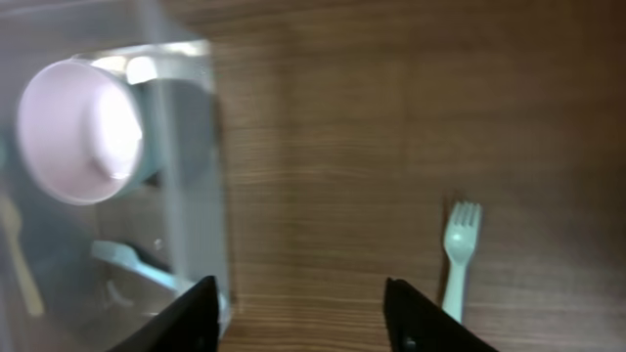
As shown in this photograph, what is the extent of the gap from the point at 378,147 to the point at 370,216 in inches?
2.52

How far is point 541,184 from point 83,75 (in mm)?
393

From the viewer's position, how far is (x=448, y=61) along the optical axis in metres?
0.262

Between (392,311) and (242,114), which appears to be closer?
(392,311)

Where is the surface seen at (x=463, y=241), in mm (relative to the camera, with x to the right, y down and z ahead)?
(134, 58, 277)

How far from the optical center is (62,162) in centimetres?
28.6

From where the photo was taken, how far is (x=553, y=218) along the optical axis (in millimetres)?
264

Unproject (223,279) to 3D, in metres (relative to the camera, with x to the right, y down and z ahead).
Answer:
(-0.091, 0.109, 0.331)

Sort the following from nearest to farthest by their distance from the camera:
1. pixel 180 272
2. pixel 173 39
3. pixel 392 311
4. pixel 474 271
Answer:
1. pixel 392 311
2. pixel 474 271
3. pixel 173 39
4. pixel 180 272

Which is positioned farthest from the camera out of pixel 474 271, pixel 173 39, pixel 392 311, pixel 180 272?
pixel 180 272

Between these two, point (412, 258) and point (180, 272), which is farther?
point (180, 272)

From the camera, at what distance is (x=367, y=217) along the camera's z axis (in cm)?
29.3

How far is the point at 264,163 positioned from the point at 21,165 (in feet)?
0.957

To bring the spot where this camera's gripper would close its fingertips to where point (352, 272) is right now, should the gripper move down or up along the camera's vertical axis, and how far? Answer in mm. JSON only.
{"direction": "down", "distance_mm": 59}

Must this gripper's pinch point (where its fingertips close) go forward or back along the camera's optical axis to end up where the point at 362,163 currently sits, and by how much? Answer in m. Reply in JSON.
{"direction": "forward", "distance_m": 0.192}

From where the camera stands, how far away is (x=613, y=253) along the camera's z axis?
10.22 inches

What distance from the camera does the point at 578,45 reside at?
0.799 feet

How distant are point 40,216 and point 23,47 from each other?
0.187m

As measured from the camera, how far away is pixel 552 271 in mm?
270

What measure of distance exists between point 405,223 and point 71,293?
391 mm

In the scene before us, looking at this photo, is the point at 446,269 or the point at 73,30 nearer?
the point at 446,269

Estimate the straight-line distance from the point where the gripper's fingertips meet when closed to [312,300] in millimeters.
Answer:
239

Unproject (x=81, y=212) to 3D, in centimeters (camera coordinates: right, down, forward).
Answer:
(-25.6, 4.3, 35.3)

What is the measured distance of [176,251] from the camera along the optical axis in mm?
337

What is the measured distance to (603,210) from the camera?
25.6 cm

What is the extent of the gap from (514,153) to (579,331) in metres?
0.167

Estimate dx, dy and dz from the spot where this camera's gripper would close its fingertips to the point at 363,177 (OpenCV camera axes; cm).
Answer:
(4.8, -3.2, 19.4)
